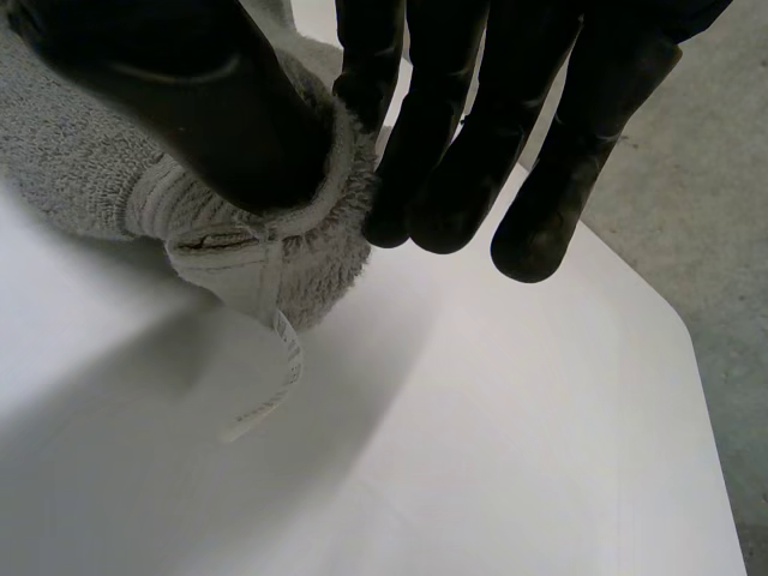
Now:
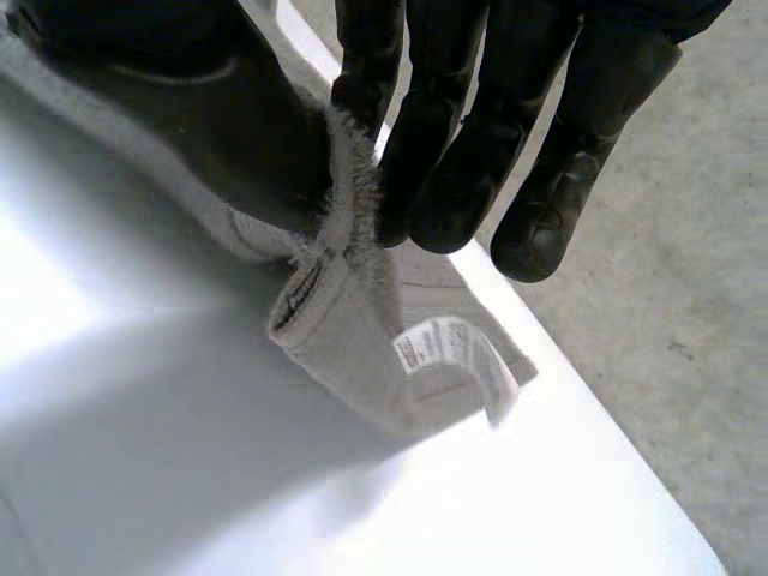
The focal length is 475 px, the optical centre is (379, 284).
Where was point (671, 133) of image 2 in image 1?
out of view
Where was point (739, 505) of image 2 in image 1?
[686, 262]
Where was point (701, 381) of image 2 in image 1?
[646, 164]
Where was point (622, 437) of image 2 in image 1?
[586, 230]
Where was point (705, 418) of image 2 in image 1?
[653, 196]
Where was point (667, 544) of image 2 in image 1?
[627, 300]
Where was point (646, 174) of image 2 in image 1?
out of view
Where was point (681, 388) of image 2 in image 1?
[630, 175]
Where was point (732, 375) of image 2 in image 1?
[671, 152]
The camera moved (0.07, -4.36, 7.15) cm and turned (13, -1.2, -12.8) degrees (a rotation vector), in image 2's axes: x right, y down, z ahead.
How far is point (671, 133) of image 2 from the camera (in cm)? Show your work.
Same point in image 1: out of view, so can't triangulate
Depth by eye ~ 49.5 cm
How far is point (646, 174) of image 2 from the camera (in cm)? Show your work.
Same point in image 1: out of view, so can't triangulate
Depth by eye ~ 51.1 cm
